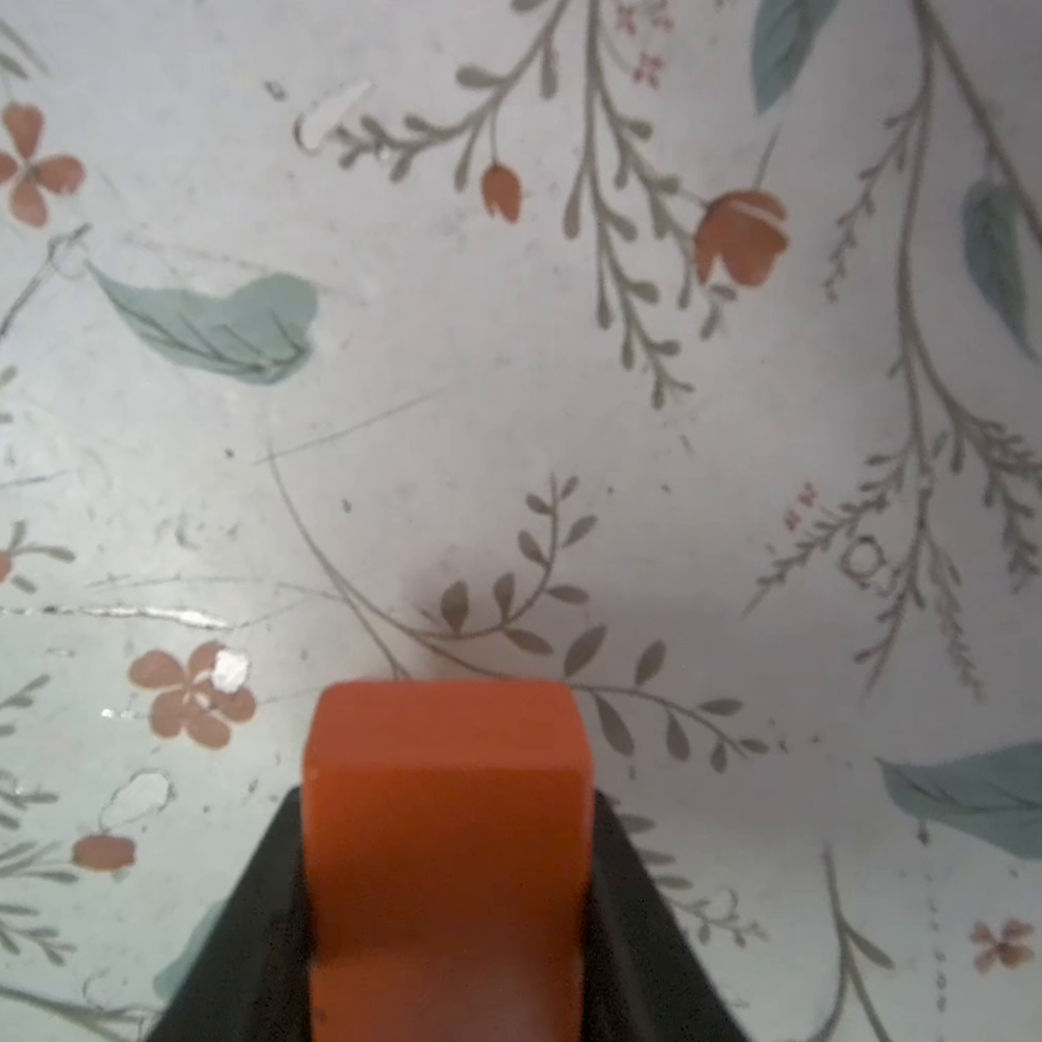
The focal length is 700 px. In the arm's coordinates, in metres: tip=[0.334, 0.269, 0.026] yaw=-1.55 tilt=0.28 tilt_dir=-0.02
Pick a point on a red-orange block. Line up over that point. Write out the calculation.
Red-orange block: at (445, 797)
Spot straight below the gripper: (440, 830)
Error right in the image: about 0.000 m
Error up in the image: about 0.020 m
Image right, in the arm's axes = (cos(yaw), sin(yaw)) = (cos(-1.55), sin(-1.55)) = (0.021, -1.000)
Image up, in the arm's axes = (-sin(yaw), cos(yaw)) = (1.000, 0.021)
Move = error right * image right + error up * image up = 0.000 * (0.021, -1.000) + 0.020 * (1.000, 0.021) = (0.020, 0.000) m
Target = tip + move = (0.334, 0.269) + (0.020, 0.000) = (0.354, 0.269) m
Distance to move = sqrt(0.020^2 + 0.000^2) = 0.02000 m
Lined up before the move (within 0.02 m)? 0.02000 >= 0.02, so no
